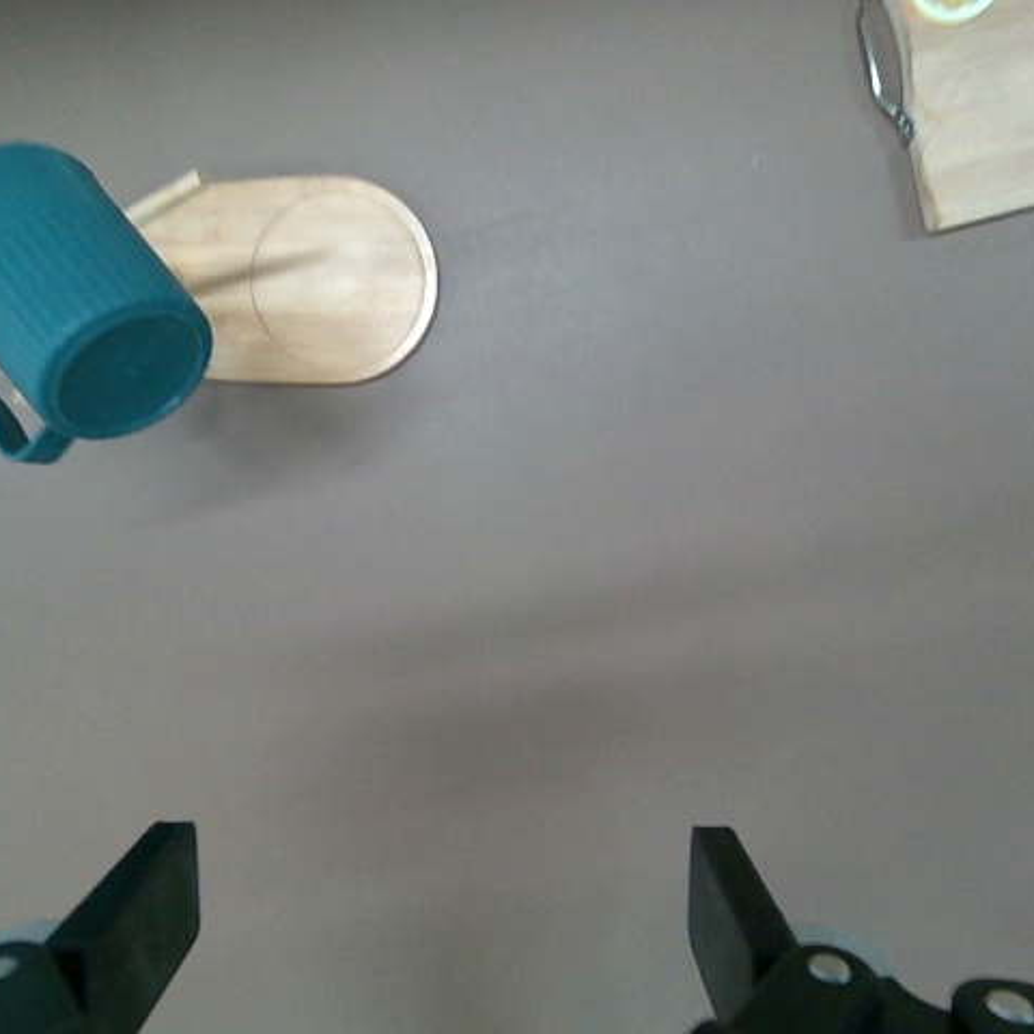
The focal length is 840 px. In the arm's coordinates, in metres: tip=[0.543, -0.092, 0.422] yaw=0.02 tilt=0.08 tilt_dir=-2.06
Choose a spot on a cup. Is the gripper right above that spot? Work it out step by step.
Cup: pixel (61, 294)
Where the gripper would land: (509, 518)
Offset right in the image ~ -0.157 m
Offset up in the image ~ 0.127 m
Image right, in the arm's axes = (cos(yaw), sin(yaw)) = (cos(0.02), sin(0.02)) = (1.000, 0.020)
Image up, in the arm's axes = (-sin(yaw), cos(yaw)) = (-0.020, 1.000)
Move = offset right * image right + offset up * image up = -0.157 * (1.000, 0.020) + 0.127 * (-0.020, 1.000) = (-0.160, 0.124) m
Target = tip + move = (0.543, -0.092) + (-0.160, 0.124) = (0.383, 0.032) m
Length of the move = sqrt((-0.160)**2 + 0.124**2) = 0.202 m
Lined up (within 0.02 m)? 0.202 >= 0.02, so no
